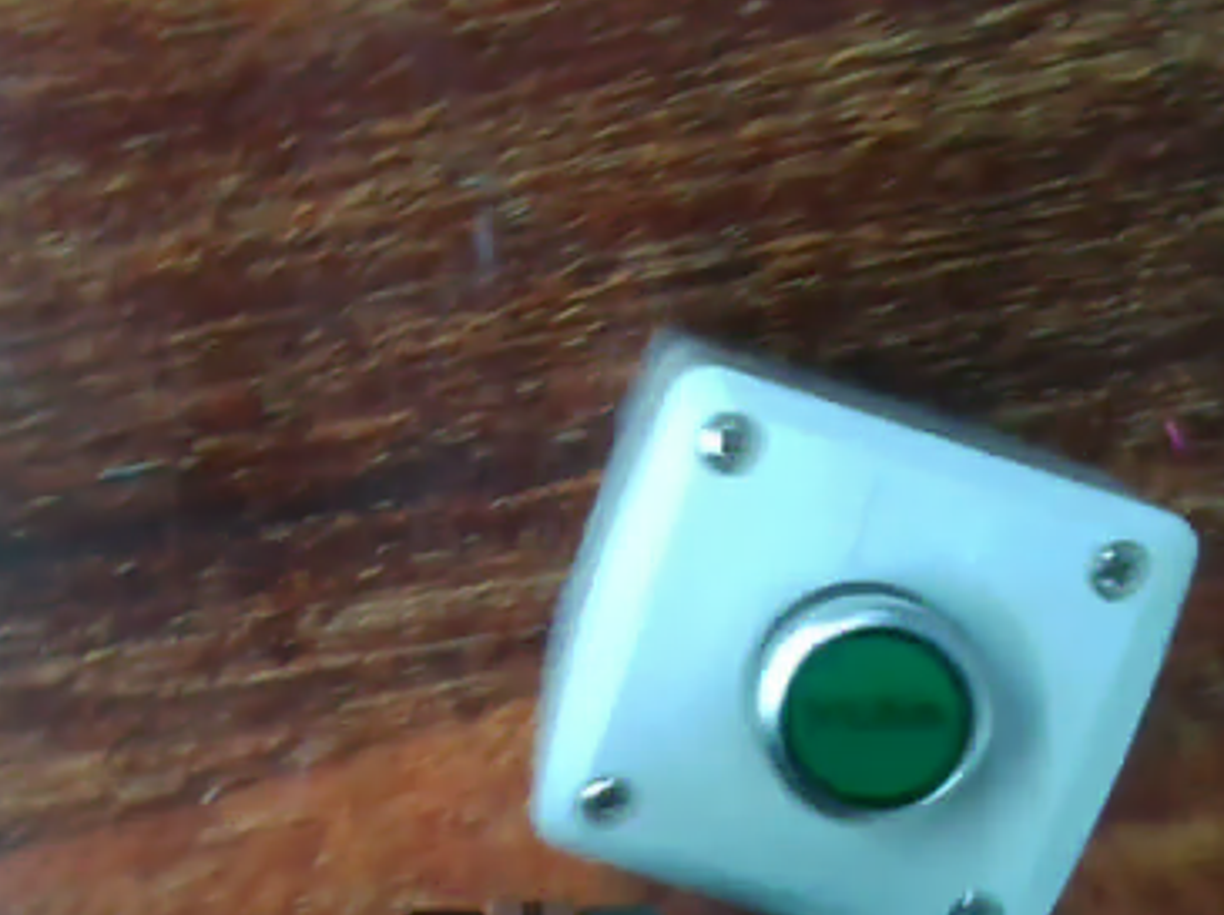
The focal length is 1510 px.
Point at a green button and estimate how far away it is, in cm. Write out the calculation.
Pixel: (876, 702)
Edge pixels: (783, 718), (970, 718)
Size in pixels = 970 - 783 = 187 px
True size ~ 2.3 cm
Distance from the camera = focal length * true size / size in pixels = 1510 * 2.3 / 187 = 18.6 cm
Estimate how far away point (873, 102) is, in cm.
25.4
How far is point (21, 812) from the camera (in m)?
0.280
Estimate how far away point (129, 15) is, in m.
0.253
